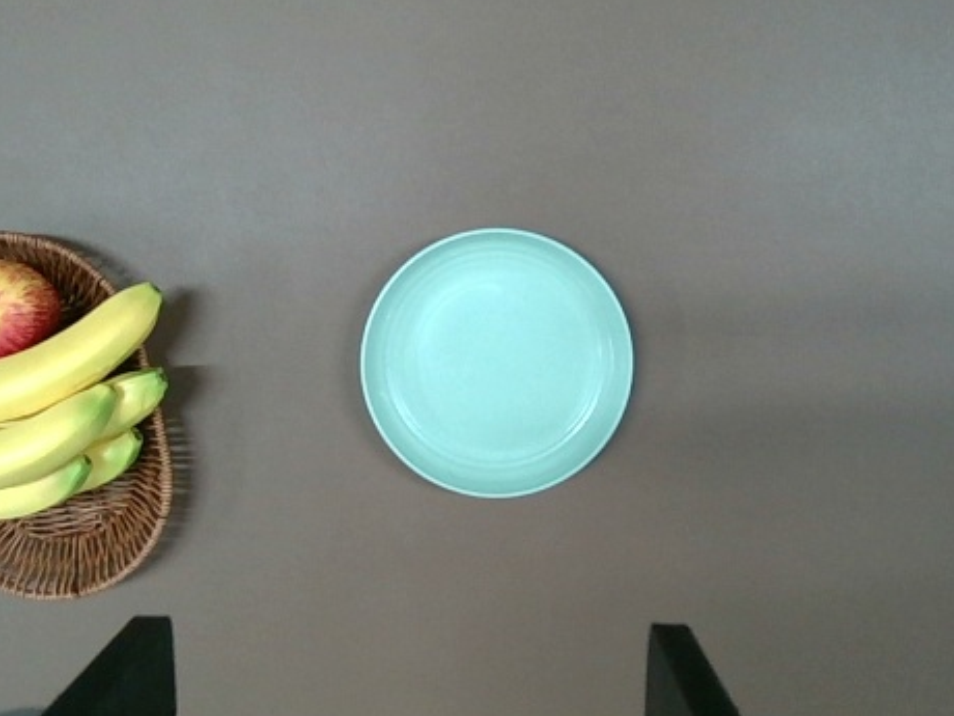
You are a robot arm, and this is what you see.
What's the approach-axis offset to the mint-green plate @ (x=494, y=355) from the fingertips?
Approx. 44.6 centimeters.
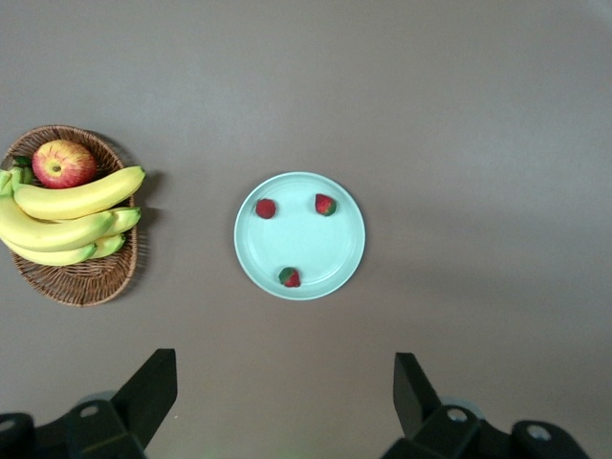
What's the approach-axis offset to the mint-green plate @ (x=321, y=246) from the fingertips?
Approx. 42.2 centimeters.
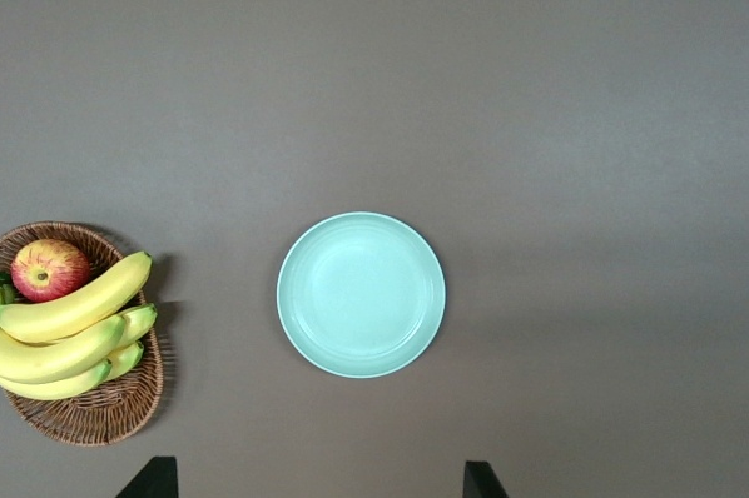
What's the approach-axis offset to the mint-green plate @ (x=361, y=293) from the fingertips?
Approx. 43.2 centimeters.
